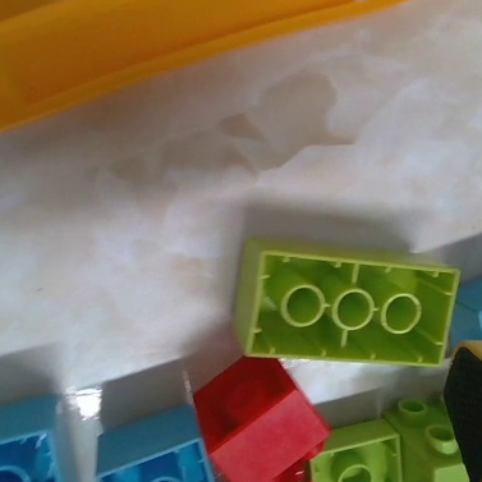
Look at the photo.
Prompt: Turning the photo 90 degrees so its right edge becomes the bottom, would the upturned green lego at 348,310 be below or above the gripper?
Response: below

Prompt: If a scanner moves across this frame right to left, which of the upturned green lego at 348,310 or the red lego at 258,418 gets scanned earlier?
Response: the upturned green lego

